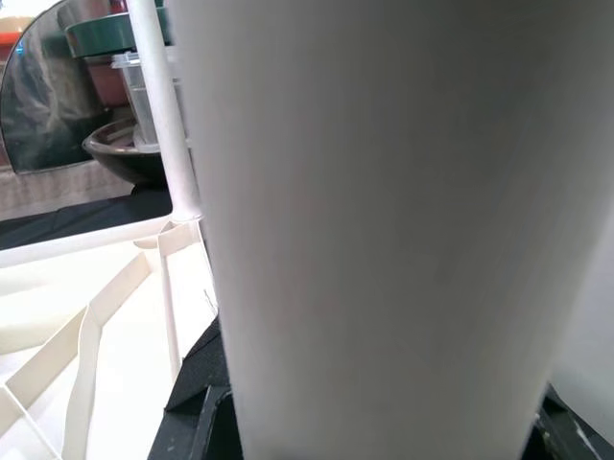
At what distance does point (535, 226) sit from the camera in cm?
4.7

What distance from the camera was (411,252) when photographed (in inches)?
1.87

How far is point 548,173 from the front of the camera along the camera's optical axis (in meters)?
0.045

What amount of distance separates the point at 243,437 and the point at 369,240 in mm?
42

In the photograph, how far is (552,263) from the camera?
0.163 ft

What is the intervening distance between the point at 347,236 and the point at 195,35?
0.029 meters

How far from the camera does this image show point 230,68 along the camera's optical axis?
43 mm

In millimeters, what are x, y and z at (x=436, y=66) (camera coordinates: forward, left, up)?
(40, -13, 16)

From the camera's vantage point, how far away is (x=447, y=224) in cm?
4.6

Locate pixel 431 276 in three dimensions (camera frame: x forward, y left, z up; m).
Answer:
(0.049, -0.015, -0.007)

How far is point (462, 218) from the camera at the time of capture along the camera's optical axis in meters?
0.046

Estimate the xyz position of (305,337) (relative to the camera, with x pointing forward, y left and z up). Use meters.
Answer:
(0.054, 0.001, -0.016)

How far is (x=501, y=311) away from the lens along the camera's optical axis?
51mm

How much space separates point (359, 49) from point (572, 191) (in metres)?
0.030

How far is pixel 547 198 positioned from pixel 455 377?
2.7cm

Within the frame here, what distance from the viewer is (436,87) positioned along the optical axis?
0.041 metres

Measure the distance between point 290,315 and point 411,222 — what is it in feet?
0.069
